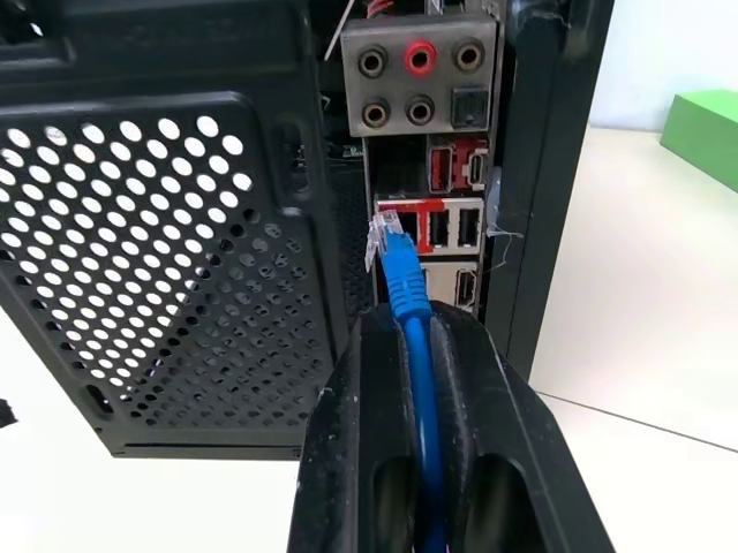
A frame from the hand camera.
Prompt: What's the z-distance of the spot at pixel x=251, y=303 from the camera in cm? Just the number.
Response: 14.9

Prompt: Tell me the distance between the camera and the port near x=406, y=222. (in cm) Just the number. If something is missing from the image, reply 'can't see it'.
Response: 13.3

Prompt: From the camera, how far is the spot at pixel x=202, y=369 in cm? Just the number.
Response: 16.9

